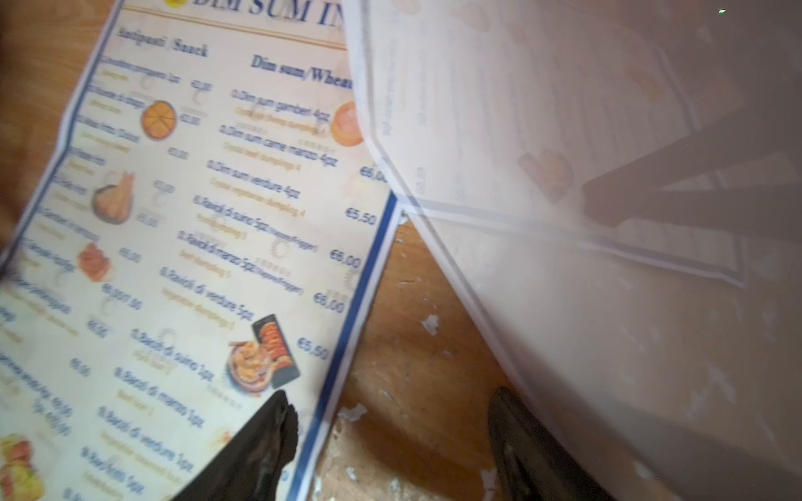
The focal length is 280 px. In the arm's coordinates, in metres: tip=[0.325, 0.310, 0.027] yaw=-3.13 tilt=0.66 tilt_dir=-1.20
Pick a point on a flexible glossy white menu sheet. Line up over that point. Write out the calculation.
Flexible glossy white menu sheet: at (196, 254)
Where the gripper would land: (401, 394)
Error right in the picture ≈ -0.097 m
Error up in the picture ≈ 0.050 m
Picture right, in the arm's axes = (cos(yaw), sin(yaw)) = (cos(-3.13), sin(-3.13)) = (-1.000, -0.012)
Picture up, in the arm's axes = (-sin(yaw), cos(yaw)) = (0.012, -1.000)
Move = error right * picture right + error up * picture up = -0.097 * (-1.000, -0.012) + 0.050 * (0.012, -1.000) = (0.098, -0.049) m
Target = tip + move = (0.325, 0.310) + (0.098, -0.049) = (0.423, 0.261) m
Distance to move = sqrt(0.098^2 + (-0.049)^2) = 0.110 m
Already lined up (within 0.02 m)? 0.110 >= 0.02, so no
